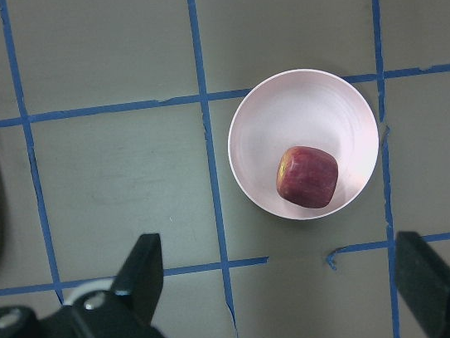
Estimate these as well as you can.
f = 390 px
With the picture turned half a revolution, where would the apple lie relative to the gripper, right or left?
Answer: left
To grab the apple, should the gripper head left or right in the camera's view?
Answer: right
If the plate at 310,108 is the target, which direction of camera turn would correct the aim, left or right?
Answer: right
